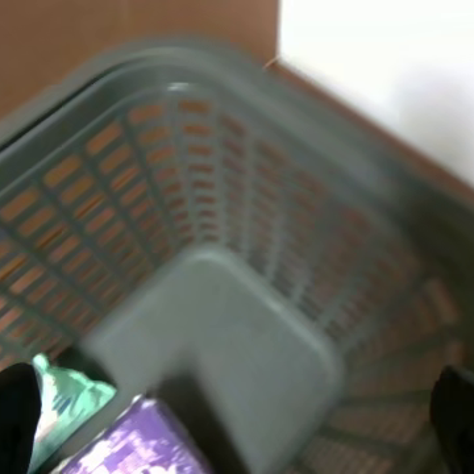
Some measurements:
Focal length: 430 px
[request] whats the distance gripper tips -> the grey plastic basket at <184, 232>
Use centimetres. Reply in plain English.
[reply] 36.0 centimetres from the fingertips.
[request] I need to center on the purple packet at <144, 447>. Shift left or right? Reply in plain English.
[reply] Confirmed: left.
[request] to point at the green wipes pack at <74, 395> how must the gripper move in left right and up down
Use centimetres. Reply in plain English.
[reply] Move 14.8 centimetres left and 23.2 centimetres down to align with the green wipes pack at <74, 395>.
